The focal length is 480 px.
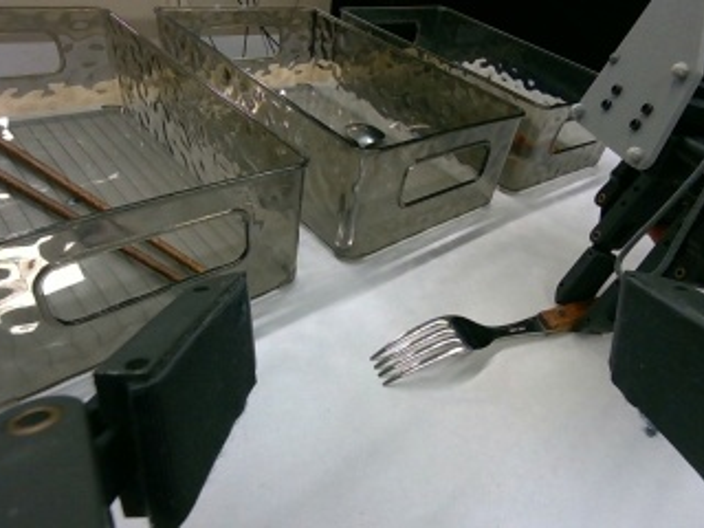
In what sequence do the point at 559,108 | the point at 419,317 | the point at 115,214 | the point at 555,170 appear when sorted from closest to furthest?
1. the point at 115,214
2. the point at 419,317
3. the point at 559,108
4. the point at 555,170

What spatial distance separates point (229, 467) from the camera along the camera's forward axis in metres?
0.190

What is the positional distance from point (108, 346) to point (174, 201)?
7.3 cm

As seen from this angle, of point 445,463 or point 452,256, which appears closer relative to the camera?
point 445,463

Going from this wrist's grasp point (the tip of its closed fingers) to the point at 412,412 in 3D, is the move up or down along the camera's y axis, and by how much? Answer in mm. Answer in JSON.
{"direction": "down", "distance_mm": 60}

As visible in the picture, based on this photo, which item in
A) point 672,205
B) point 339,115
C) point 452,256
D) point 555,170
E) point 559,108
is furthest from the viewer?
point 339,115

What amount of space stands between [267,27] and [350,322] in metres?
0.333

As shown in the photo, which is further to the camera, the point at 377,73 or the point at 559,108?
the point at 377,73

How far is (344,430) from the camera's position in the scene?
0.678 ft

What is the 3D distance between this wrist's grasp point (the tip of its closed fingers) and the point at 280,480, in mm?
117

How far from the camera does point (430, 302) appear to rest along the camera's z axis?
0.906 feet

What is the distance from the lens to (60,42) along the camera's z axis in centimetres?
36.7

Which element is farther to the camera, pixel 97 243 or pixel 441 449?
pixel 441 449

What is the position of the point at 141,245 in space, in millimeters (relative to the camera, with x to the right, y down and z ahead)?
(-116, -10, 277)

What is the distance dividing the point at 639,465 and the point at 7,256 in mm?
265

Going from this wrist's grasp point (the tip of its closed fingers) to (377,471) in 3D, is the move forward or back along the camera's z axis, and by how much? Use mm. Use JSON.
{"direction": "forward", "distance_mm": 81}

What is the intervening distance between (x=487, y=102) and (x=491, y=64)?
0.731ft

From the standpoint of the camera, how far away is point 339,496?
0.607ft

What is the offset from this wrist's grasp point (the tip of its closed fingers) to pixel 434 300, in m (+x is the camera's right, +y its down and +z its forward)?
(0.029, 0.014, 0.166)

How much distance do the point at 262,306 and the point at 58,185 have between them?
16.4 centimetres

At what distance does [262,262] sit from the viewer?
247 mm

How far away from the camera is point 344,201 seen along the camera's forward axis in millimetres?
270

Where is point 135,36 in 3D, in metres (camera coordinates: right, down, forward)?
(-0.147, -0.156, 0.340)

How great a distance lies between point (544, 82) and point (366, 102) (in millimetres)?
191

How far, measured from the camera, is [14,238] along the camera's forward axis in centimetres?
16.4

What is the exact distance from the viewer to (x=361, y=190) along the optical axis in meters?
0.261

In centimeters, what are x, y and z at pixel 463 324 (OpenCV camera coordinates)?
(5.8, 3.1, 24.3)
